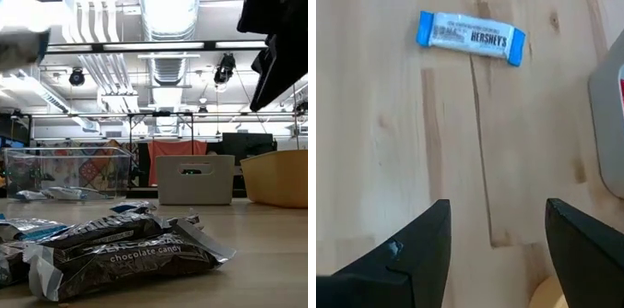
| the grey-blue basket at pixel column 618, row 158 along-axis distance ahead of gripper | 11.7 cm |
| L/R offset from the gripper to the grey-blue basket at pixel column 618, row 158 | Right by 9.5 cm |
